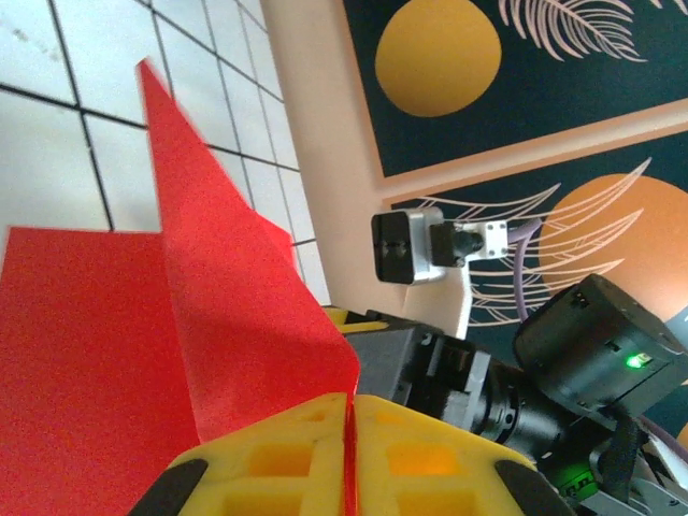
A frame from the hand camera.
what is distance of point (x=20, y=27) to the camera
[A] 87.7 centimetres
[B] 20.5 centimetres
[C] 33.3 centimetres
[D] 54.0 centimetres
B
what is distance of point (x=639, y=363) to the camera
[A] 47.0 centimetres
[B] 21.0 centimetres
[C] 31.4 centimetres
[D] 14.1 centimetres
B
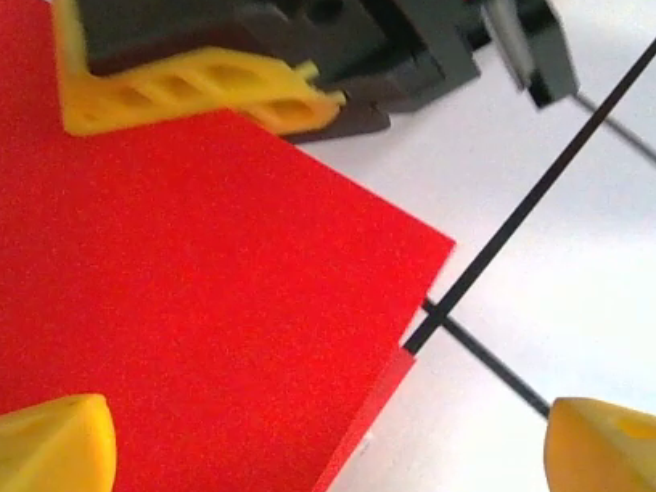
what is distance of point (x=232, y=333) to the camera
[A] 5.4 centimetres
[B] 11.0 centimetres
B
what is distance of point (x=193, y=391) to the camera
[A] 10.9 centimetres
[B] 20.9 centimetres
A
